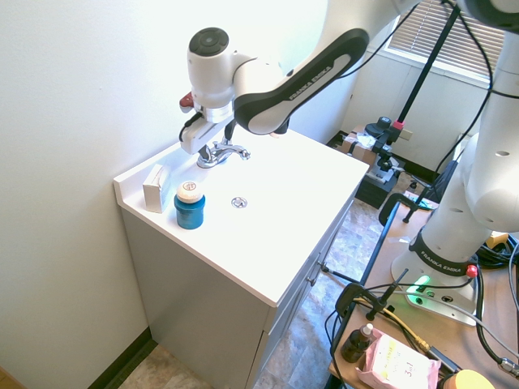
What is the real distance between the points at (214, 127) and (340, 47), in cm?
34.7
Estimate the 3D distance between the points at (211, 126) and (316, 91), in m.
0.275
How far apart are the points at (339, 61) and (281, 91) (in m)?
0.100
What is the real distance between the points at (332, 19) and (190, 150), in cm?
38.8
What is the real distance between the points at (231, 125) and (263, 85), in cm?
27.5
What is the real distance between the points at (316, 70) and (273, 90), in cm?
7.9
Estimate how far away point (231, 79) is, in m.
0.605
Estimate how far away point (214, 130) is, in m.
0.744
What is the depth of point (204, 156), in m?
0.812
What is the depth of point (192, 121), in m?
0.672
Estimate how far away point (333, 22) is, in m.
0.477
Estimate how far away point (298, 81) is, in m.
0.516
